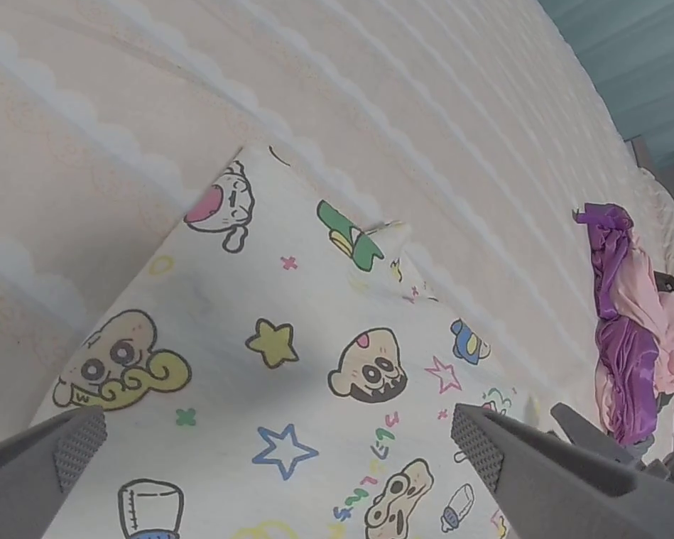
<question>Depth check: is the surface at (55, 295) in front of the surface at (488, 243) from the camera's point of view?</question>
<answer>Yes</answer>
<question>Depth check: is the surface at (327, 36) in front of the surface at (347, 439) from the camera's point of view?</question>
<answer>No</answer>
<question>Depth check: is the surface at (614, 249) in front of the surface at (75, 180) from the camera's point of view?</question>
<answer>No</answer>
<question>Please tell me the depth of the surface at (251, 422) as seen from the camera. Round it.</question>
<answer>14cm</answer>
